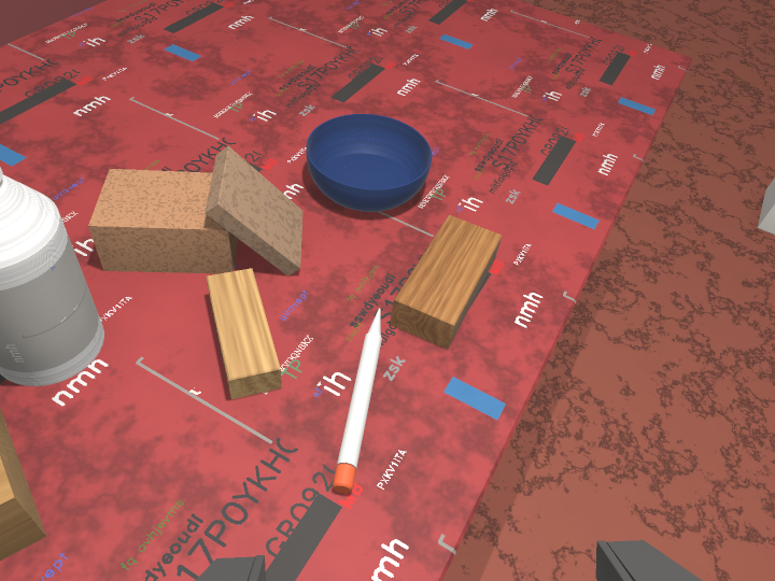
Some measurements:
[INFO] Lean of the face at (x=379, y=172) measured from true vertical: 90°
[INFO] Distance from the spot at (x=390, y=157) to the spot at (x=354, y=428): 27.3 centimetres
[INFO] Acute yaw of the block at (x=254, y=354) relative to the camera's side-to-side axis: 71°
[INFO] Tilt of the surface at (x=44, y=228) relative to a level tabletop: 56°
